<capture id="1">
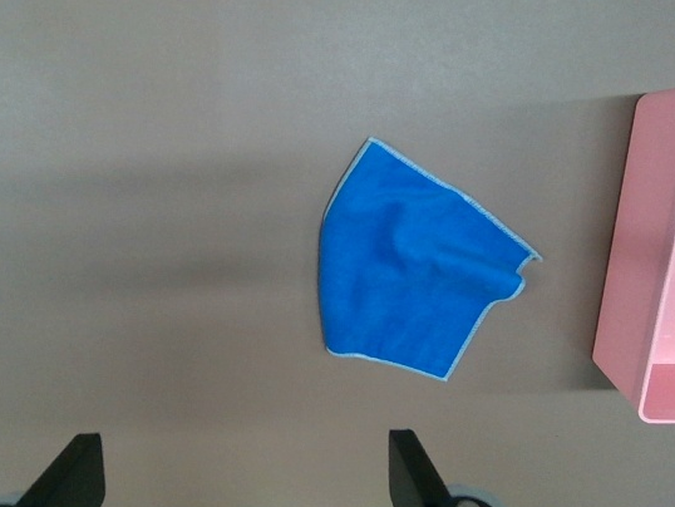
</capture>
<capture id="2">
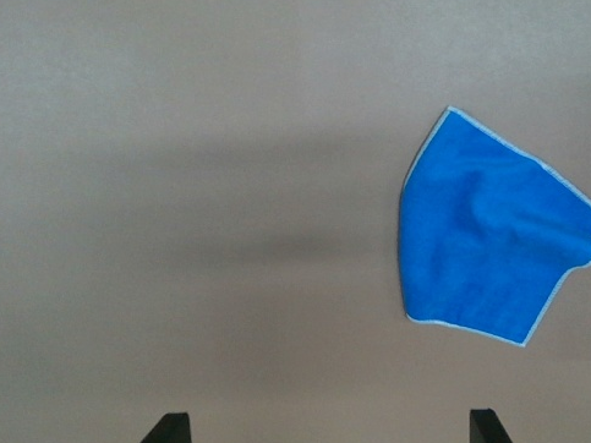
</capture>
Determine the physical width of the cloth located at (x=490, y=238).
roughly 22 centimeters

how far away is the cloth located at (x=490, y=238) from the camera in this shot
I'd say 53 centimeters.

